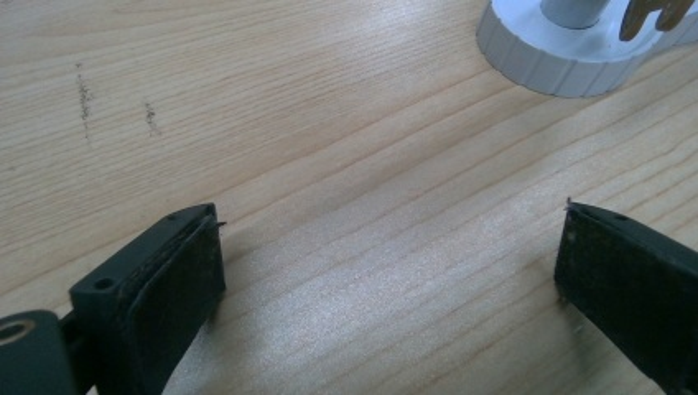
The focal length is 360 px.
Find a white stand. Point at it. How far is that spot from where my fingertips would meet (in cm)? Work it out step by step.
Where the fingertips would meet: pixel (379, 221), depth ≈ 11.4 cm
White stand: pixel (565, 61), depth ≈ 11.4 cm
Ahead = object depth - fingertip depth = 11.4 - 11.4 = 0.0 cm
Right of the fingertips ≈ 6.0 cm
Down from the fingertips ≈ -5.1 cm
Straight-line distance = √(ahead² + right² + down²) = √(0.0² + 6.0² + (-5.1)²) = 7.9 cm
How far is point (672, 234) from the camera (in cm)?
10.1
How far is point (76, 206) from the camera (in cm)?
10.7
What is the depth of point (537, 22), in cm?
12.2
